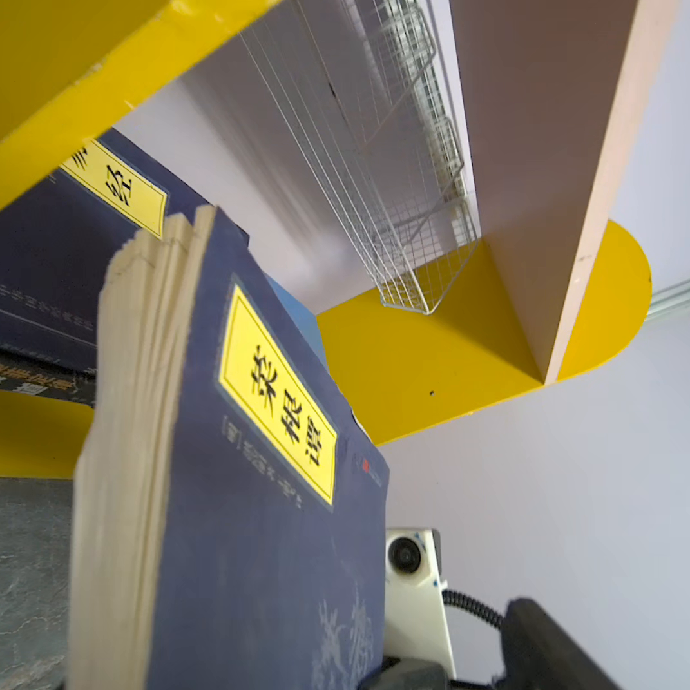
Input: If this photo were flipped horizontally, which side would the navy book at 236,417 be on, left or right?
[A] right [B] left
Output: [A] right
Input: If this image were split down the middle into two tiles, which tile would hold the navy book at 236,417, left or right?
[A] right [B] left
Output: [B] left
